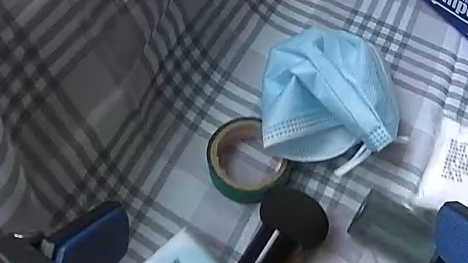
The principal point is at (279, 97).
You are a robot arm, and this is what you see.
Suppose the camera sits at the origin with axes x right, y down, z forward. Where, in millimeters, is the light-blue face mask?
(23, 5, 263)
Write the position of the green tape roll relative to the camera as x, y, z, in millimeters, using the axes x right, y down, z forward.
(-28, 25, 284)
